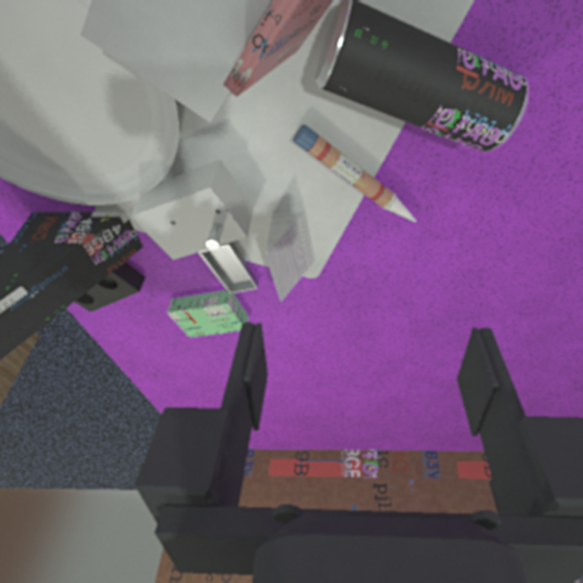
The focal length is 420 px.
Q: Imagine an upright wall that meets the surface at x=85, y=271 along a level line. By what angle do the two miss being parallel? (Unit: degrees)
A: 31
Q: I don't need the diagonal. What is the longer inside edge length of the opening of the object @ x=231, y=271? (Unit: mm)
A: 67
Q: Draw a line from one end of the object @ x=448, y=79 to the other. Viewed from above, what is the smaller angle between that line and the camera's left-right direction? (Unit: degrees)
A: 17
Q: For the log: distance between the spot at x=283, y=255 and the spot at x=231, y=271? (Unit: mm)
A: 98
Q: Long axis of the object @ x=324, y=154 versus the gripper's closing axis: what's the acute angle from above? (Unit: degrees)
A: 40
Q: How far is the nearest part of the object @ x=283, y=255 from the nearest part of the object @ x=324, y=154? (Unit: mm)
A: 57
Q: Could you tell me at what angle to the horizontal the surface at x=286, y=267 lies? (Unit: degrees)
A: 60
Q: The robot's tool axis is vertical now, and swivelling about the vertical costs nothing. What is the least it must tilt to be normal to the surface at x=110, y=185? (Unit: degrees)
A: 21
